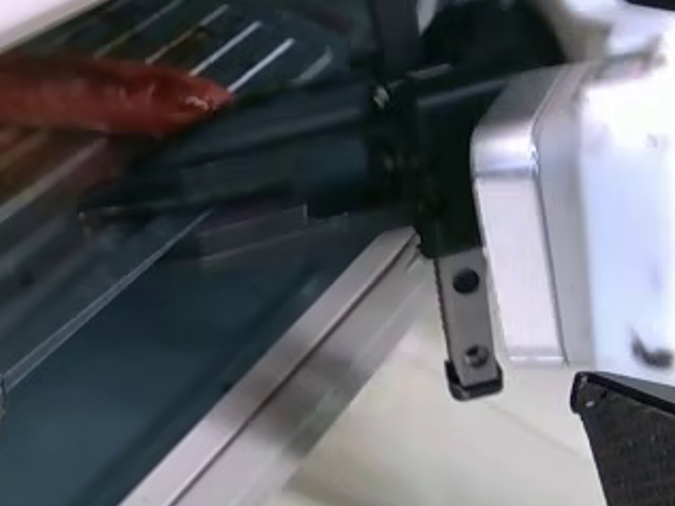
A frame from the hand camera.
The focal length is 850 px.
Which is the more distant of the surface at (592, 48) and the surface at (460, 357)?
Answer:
The surface at (460, 357)
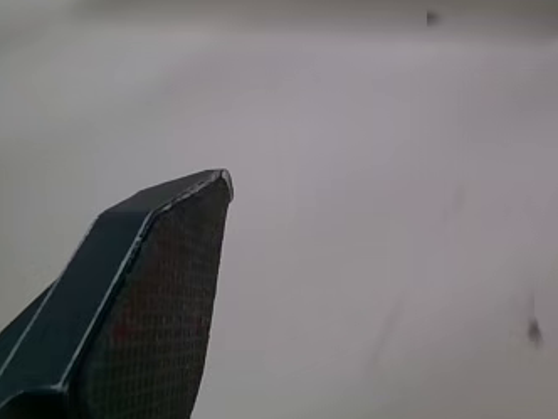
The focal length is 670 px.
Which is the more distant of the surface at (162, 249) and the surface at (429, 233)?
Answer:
The surface at (429, 233)
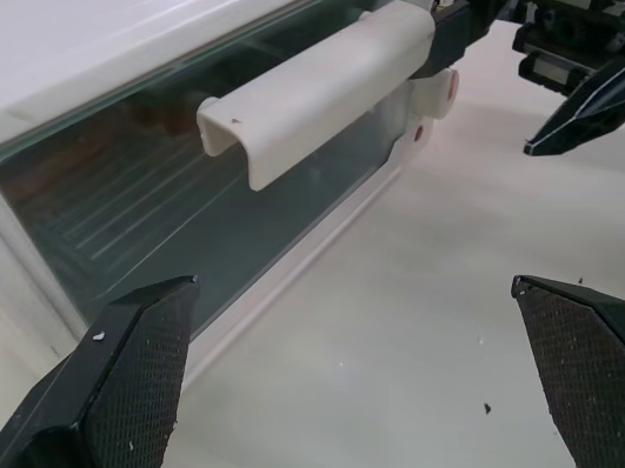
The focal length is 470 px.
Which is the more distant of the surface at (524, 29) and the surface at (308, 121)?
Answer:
The surface at (524, 29)
